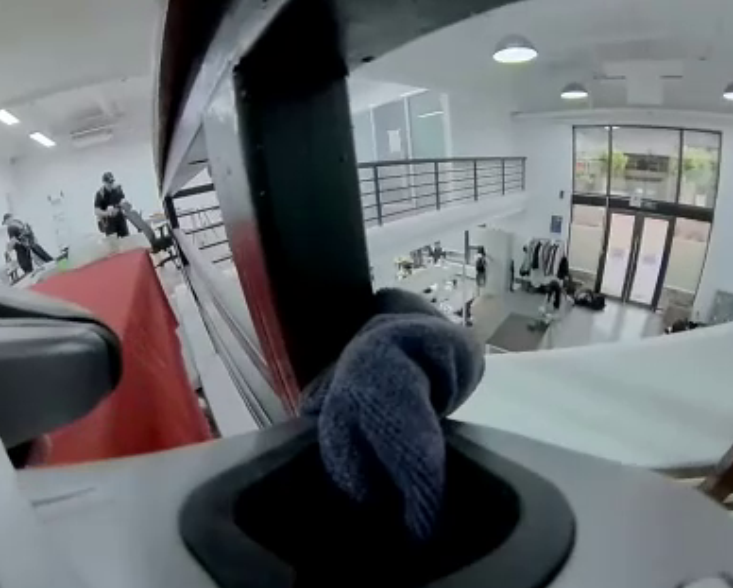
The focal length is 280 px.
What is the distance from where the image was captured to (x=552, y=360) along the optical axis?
1516mm

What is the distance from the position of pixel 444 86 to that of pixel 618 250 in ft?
18.182

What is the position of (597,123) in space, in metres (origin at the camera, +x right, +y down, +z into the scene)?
(5.153, -3.772, 4.579)

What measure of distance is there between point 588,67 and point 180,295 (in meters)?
7.635

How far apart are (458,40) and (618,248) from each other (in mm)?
5806

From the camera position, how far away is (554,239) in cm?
628.7

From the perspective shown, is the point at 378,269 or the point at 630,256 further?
the point at 630,256

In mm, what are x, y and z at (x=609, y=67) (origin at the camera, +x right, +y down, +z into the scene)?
(3929, -3678, 2879)

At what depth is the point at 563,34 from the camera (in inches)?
117.63

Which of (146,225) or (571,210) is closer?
(146,225)

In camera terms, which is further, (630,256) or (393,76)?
(630,256)

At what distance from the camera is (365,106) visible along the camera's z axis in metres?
5.539

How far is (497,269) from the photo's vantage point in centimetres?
733.7

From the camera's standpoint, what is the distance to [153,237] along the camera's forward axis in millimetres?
3465

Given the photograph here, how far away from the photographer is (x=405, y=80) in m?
3.424

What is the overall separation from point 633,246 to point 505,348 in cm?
451.0

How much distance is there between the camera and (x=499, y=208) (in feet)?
17.585
